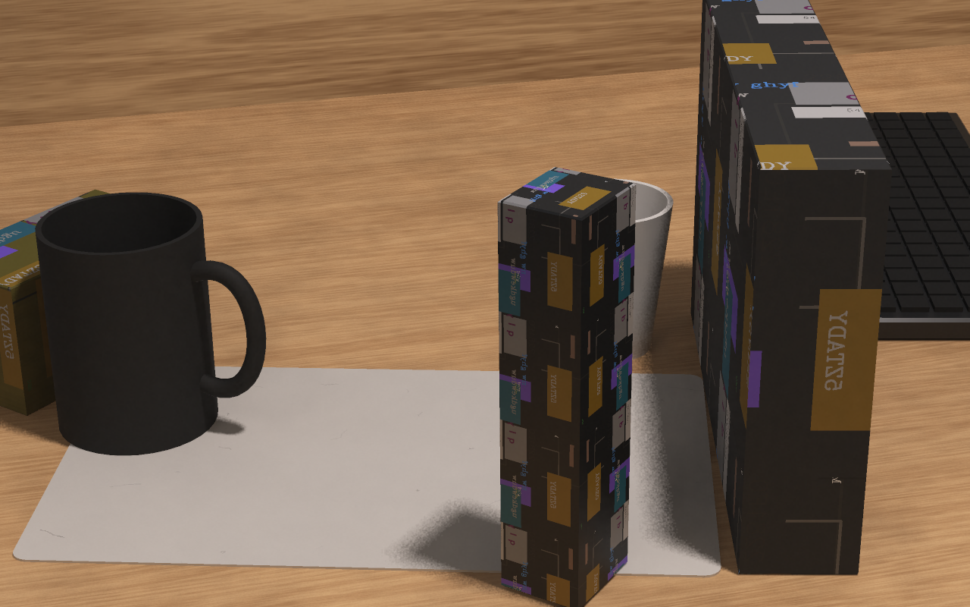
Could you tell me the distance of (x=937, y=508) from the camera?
90.5 cm

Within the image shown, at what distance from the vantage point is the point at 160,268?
0.925 m

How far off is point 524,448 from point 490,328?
0.946ft

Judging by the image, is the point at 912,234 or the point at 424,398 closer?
the point at 424,398

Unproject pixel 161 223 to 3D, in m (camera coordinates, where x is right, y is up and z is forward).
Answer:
(-0.170, 0.042, 0.989)

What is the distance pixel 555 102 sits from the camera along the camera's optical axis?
4.794 ft

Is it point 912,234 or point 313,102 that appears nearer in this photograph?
point 912,234

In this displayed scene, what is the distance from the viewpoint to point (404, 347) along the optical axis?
1.071 m

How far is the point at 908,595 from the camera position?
32.99 inches

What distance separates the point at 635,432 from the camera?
3.197 feet

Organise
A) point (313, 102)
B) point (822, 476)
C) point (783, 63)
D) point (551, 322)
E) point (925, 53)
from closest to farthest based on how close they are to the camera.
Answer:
point (551, 322)
point (822, 476)
point (783, 63)
point (313, 102)
point (925, 53)

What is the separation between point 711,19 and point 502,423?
0.927 feet

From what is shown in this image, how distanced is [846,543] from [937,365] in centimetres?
22.8

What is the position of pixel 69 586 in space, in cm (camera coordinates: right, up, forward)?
(-18.8, -12.8, 85.2)

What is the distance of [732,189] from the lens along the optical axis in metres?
0.877

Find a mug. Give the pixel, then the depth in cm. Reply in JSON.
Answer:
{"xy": [137, 322], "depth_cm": 93.0}

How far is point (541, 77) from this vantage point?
4.950ft

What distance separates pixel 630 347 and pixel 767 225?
82mm
